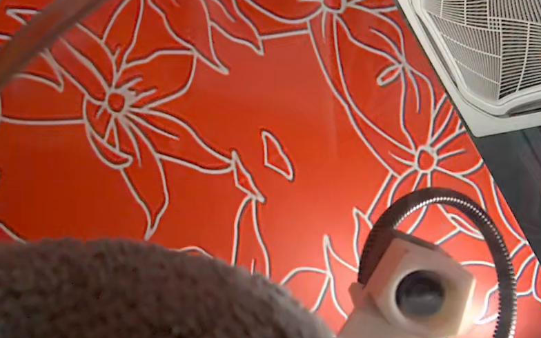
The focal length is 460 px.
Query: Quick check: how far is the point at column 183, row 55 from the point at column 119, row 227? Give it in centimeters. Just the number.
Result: 26.9
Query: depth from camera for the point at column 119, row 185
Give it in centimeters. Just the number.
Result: 67.9
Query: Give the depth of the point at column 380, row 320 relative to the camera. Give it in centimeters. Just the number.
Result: 21.2
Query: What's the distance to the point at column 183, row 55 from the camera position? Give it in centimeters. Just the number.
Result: 72.3
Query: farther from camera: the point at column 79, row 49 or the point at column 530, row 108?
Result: point at column 530, row 108
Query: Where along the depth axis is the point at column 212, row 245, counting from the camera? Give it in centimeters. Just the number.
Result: 71.3
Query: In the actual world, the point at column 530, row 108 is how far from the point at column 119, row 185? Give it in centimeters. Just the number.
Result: 193.2
